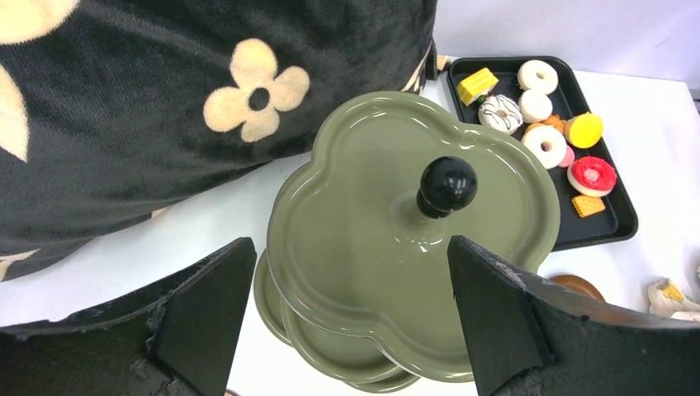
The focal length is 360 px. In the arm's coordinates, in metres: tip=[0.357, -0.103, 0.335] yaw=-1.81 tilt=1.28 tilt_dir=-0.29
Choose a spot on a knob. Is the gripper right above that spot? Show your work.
Knob: pixel (448, 179)
Going straight down, the gripper lands at: (334, 279)
Offset right in the image ~ 0.051 m
Offset up in the image ~ 0.037 m
Image right, in the arm's axes = (cos(yaw), sin(yaw)) = (cos(-1.81), sin(-1.81)) = (-0.237, -0.972)
Image up, in the arm's axes = (-sin(yaw), cos(yaw)) = (0.972, -0.237)
Move = offset right * image right + offset up * image up = 0.051 * (-0.237, -0.972) + 0.037 * (0.972, -0.237) = (0.024, -0.058) m
Target = tip + move = (0.357, -0.103) + (0.024, -0.058) = (0.381, -0.161) m
Length of the move = sqrt(0.024**2 + (-0.058)**2) = 0.063 m
Lined up (within 0.02 m)? 0.063 >= 0.02, so no
